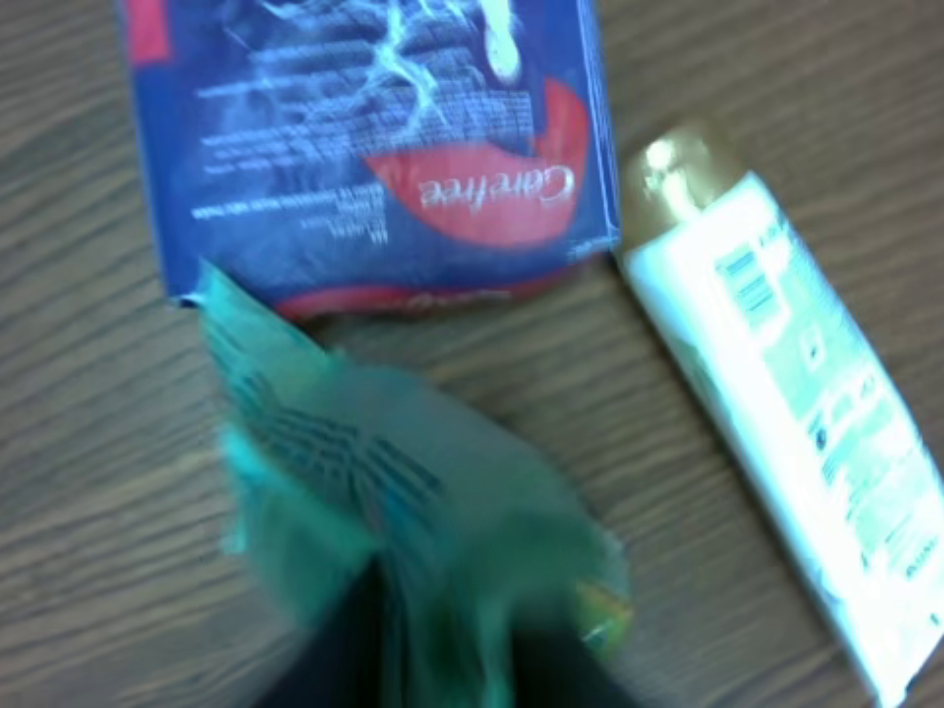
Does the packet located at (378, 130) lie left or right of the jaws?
left
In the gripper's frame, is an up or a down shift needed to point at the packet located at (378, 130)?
up
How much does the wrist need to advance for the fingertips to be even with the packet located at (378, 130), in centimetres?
9.7 centimetres
